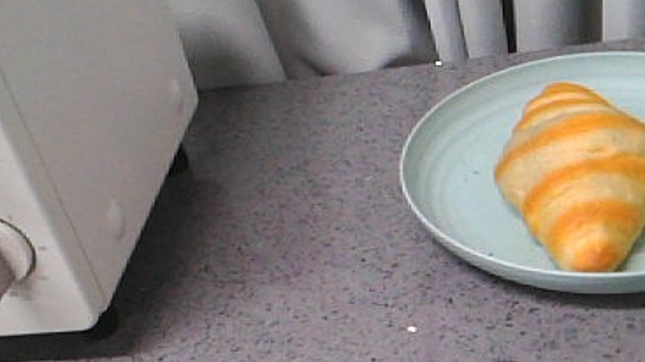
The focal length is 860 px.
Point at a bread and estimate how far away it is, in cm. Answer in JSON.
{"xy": [586, 171], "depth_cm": 40.2}
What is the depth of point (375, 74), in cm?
60.9
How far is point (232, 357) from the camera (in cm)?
40.7
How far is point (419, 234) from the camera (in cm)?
45.5
